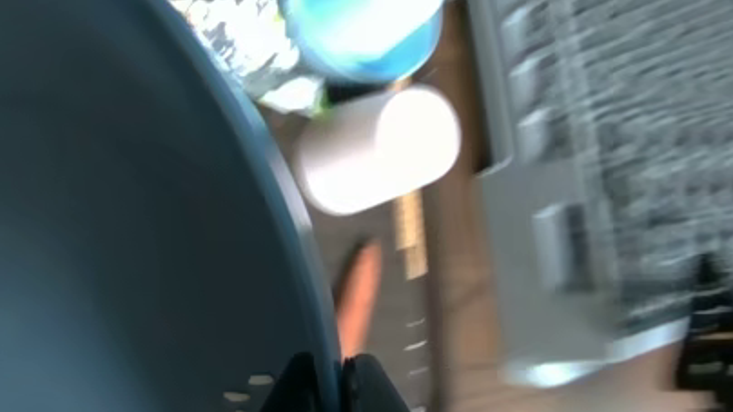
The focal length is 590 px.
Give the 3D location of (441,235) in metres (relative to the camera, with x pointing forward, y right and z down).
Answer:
(0.455, 0.056, 0.022)

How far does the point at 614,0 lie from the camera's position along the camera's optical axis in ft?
1.711

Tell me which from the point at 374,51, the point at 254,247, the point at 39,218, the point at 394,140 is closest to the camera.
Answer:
the point at 254,247

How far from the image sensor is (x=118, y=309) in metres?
0.134

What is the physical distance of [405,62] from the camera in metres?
0.391

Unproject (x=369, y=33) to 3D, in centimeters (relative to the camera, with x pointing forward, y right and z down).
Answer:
(36.3, 0.1, -10.7)

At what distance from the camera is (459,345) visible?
0.453m

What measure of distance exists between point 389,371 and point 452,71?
0.788 ft

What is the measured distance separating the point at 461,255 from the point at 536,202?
0.069 meters

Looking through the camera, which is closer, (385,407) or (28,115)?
(385,407)

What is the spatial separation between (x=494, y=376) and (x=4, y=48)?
0.425 metres

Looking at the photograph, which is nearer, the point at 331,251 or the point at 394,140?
the point at 394,140

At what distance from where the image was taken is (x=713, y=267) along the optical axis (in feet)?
1.129

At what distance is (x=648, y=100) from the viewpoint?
0.525 m

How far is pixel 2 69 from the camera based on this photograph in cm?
12.3

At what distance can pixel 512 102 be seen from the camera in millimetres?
450

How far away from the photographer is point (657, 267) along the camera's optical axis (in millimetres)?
475

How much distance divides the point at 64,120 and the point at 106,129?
0.038 ft

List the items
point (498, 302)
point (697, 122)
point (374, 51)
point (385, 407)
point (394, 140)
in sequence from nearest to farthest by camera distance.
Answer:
point (385, 407) → point (394, 140) → point (374, 51) → point (498, 302) → point (697, 122)

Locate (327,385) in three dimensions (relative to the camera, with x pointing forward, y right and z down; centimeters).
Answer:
(8.0, -0.5, 2.4)

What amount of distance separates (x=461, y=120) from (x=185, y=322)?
0.385 metres

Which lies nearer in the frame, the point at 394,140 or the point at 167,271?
the point at 167,271

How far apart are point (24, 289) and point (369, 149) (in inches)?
8.71
